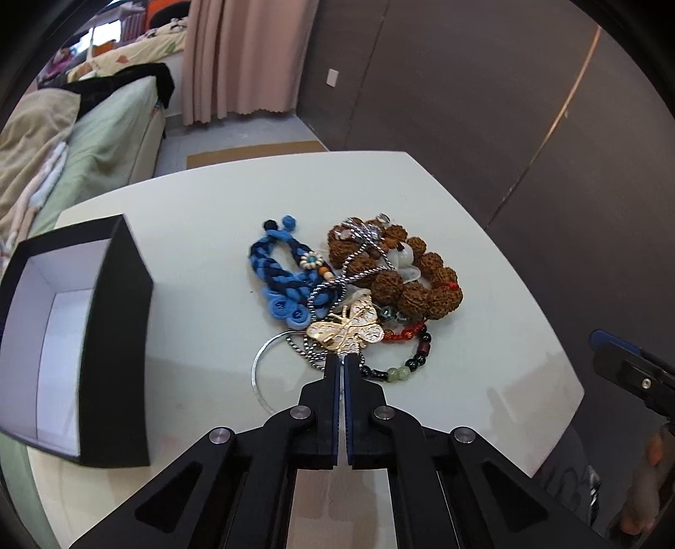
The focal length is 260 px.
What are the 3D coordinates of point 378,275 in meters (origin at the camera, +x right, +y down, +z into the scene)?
(0.022, -0.010, 0.148)

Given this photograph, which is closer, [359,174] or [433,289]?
[433,289]

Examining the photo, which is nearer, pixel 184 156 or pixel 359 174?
pixel 359 174

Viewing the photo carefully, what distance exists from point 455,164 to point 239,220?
2.095 feet

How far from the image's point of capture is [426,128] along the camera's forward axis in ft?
2.071

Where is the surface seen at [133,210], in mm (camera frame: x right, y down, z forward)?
(-181, -73, 167)

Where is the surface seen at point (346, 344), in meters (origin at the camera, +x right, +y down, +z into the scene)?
(0.004, 0.027, 0.138)

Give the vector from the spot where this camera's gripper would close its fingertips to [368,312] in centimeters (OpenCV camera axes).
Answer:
(1.6, -2.4, 1.6)

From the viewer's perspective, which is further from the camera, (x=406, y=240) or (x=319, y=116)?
(x=319, y=116)

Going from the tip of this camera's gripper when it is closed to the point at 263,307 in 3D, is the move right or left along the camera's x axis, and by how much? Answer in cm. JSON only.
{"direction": "left", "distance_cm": 4.5}

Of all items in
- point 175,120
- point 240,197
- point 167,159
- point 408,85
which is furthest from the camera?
point 175,120

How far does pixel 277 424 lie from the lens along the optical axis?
0.072m

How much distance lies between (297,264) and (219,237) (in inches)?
2.48

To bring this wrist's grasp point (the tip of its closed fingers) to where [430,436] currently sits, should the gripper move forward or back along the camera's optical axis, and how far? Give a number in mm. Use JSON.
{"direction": "back", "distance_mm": 58}

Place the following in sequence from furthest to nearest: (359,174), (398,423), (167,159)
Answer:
(167,159) > (359,174) > (398,423)

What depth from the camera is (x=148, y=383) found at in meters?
0.107

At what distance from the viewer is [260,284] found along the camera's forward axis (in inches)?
6.22

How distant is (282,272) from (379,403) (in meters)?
0.093

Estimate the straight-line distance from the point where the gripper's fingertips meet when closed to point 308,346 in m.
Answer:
0.021

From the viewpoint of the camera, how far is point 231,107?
1.124 meters

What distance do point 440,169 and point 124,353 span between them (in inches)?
30.62

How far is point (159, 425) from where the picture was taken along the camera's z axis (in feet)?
0.319

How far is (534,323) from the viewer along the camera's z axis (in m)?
0.188

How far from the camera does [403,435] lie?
69 millimetres

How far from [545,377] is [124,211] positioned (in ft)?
1.284

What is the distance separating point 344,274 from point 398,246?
4.5 centimetres

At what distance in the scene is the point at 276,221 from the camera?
18.0cm
